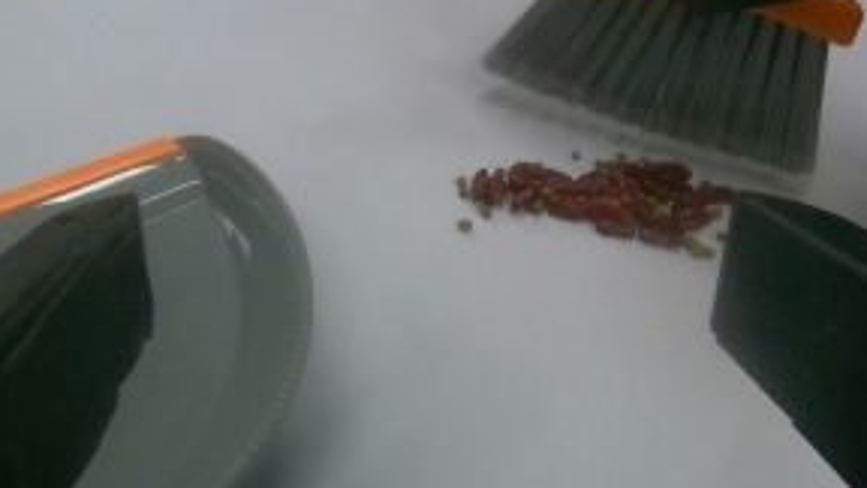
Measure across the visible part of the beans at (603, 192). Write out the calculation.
True size ≈ 9.7 cm
Edge pixels: (479, 170), (715, 213)
Apparent size = √((715 - 479)² + (213 - 170)²) = 240 px
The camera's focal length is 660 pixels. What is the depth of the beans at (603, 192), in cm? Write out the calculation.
Depth = focal length × true size / apparent size = 660 × 9.7 / 240 = 26.7 cm
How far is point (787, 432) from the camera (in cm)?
19.2
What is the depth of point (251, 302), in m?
0.21
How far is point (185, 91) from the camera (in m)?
0.29
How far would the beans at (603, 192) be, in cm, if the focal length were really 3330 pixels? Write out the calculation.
Depth = focal length × true size / apparent size = 3330 × 9.7 / 240 = 134.6 cm
